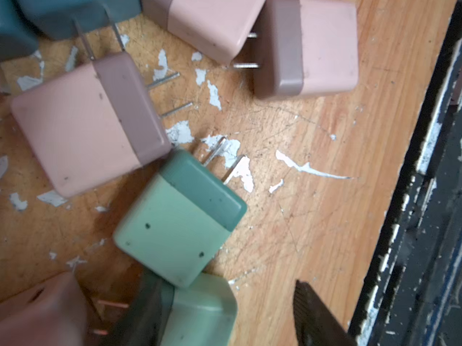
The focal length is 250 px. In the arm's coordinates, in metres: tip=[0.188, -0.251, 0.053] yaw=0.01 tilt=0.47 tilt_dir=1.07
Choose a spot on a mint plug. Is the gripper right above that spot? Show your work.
Mint plug: pixel (197, 326)
Spot straight below the gripper: (207, 250)
Offset right in the picture ≈ -0.009 m
Offset up in the picture ≈ -0.021 m
Picture right, in the arm's axes = (cos(yaw), sin(yaw)) = (cos(0.01), sin(0.01)) = (1.000, 0.010)
Picture up, in the arm's axes = (-sin(yaw), cos(yaw)) = (-0.010, 1.000)
Move = offset right * picture right + offset up * picture up = -0.009 * (1.000, 0.010) + (-0.021) * (-0.010, 1.000) = (-0.009, -0.021) m
New position = tip + move = (0.188, -0.251) + (-0.009, -0.021) = (0.179, -0.272) m
Distance to move = sqrt((-0.009)^2 + (-0.021)^2) = 0.023 m
Lined up (within 0.02 m)? 0.023 >= 0.02, so no
